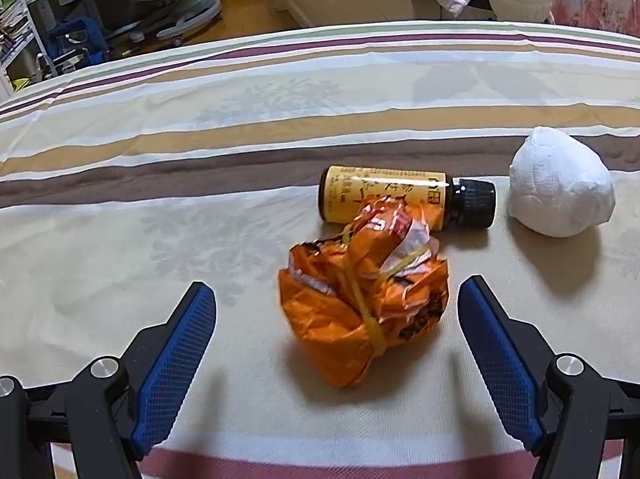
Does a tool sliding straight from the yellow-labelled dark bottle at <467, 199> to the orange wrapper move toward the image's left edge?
yes
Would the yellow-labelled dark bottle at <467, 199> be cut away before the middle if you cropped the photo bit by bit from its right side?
yes
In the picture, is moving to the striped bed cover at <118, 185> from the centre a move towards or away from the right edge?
away from
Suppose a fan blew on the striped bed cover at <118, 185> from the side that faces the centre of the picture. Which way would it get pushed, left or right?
left
